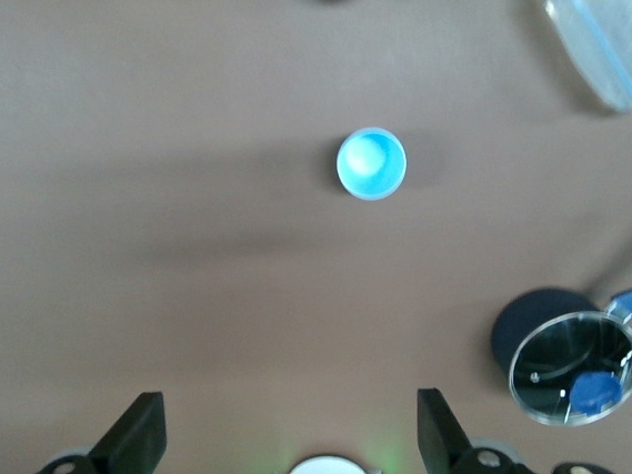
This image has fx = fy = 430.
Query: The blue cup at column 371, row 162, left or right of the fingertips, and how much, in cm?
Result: For the blue cup at column 371, row 162: 7.7 cm right.
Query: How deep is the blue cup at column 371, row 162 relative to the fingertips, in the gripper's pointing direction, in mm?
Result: 393 mm more.
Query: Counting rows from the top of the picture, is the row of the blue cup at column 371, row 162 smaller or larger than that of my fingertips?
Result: The row number is smaller for the blue cup at column 371, row 162.
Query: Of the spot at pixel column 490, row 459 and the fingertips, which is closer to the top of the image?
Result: The fingertips are nearer the top of the image than the spot at pixel column 490, row 459.
